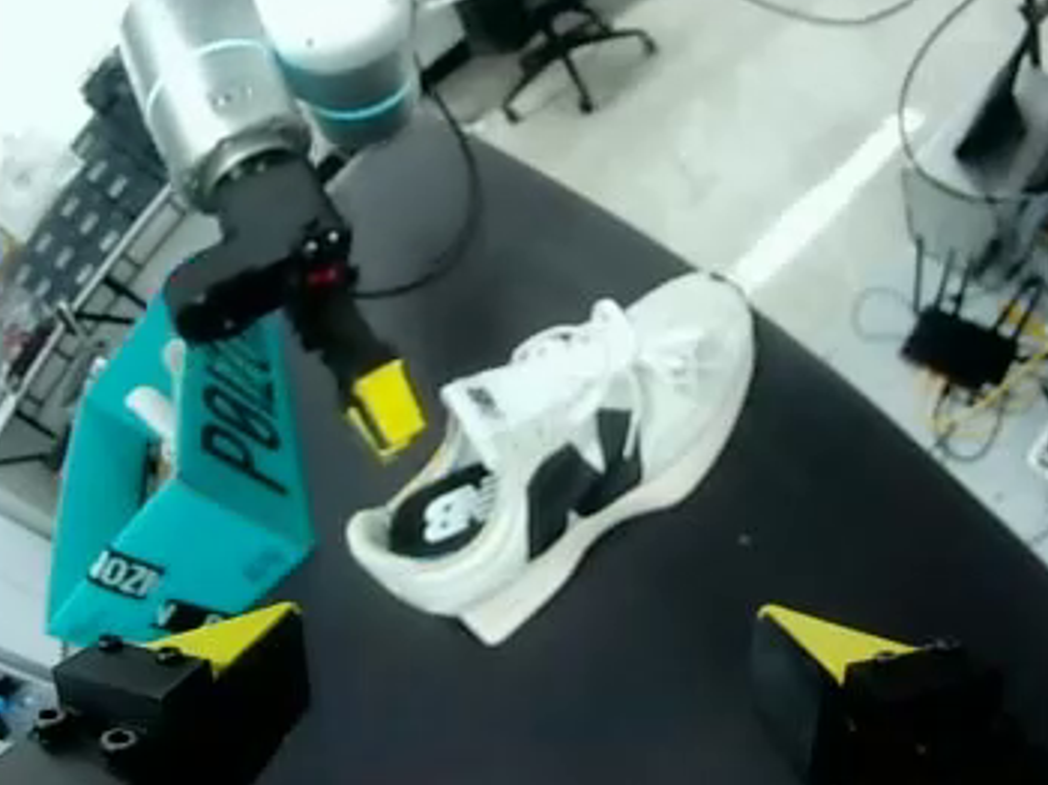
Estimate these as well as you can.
> What is the true length of the shoe near (606,417), not its size in pixels? Answer in centimetres. Roughly is fine. Just the number.
28
> How distant is the shoe near (606,417) from the teal box near (214,540)? Answer in centimetres. Roughly is fine. Just the number.
36
> Of the two, the insole and the teal box, which is closest to the camera?
insole
> How far does the camera sit from the shoe near (606,417)? Answer in centimetres. Roughly is fine. Just the number.
37
